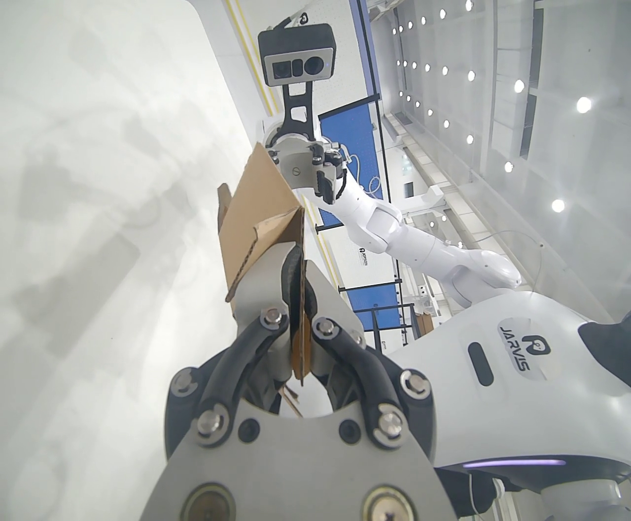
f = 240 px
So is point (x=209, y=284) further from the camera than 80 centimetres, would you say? no
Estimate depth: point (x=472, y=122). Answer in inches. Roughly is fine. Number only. 179
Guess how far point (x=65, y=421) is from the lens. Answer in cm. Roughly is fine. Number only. 18
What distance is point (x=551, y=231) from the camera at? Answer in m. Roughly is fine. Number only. 3.48
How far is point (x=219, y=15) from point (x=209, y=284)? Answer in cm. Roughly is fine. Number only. 262
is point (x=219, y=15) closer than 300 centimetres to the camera yes
